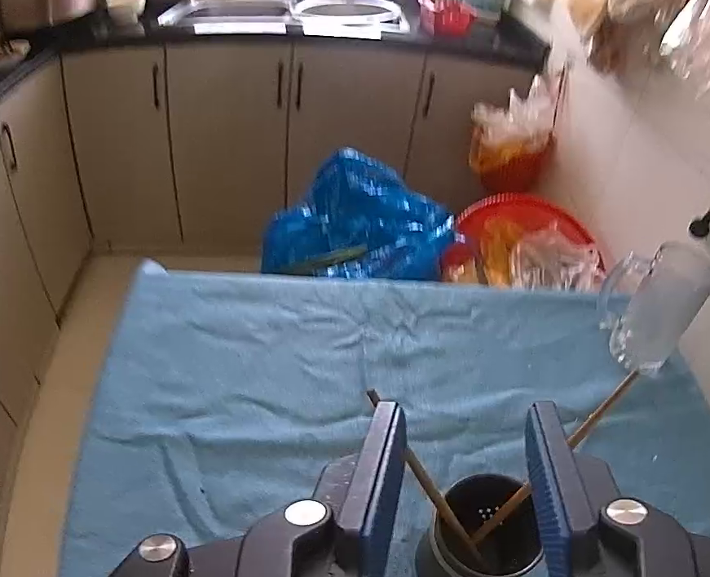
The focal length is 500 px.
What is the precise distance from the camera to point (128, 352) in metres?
0.507

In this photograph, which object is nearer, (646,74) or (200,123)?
(646,74)

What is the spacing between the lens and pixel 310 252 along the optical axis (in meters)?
0.885

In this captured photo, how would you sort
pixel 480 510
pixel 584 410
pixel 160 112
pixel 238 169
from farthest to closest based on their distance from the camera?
1. pixel 238 169
2. pixel 160 112
3. pixel 584 410
4. pixel 480 510

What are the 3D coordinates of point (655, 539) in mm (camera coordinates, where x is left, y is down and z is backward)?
(-46, 41, -62)

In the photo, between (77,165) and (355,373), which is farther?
(77,165)

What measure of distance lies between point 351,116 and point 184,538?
1.239 meters

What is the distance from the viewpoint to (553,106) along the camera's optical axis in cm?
119.2

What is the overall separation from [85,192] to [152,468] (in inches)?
55.23

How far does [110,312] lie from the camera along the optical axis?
1486mm

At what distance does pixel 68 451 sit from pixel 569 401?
122.2 centimetres

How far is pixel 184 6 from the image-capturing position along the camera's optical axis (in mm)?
1401

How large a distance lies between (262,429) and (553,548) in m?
0.412

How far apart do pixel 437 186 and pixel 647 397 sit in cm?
113.9

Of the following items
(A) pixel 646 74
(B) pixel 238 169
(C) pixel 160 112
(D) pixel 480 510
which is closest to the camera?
(D) pixel 480 510

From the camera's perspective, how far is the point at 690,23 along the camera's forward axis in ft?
1.631

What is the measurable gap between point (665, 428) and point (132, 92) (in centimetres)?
149.5

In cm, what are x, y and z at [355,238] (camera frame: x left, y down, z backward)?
(-0.1, -9.0, -91.7)

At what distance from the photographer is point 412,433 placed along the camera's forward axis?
46.9 cm

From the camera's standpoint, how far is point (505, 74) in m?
1.297

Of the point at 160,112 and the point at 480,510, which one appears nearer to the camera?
the point at 480,510

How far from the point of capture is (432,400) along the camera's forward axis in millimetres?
499

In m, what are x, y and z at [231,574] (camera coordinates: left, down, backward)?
(0.022, 0.045, -0.071)
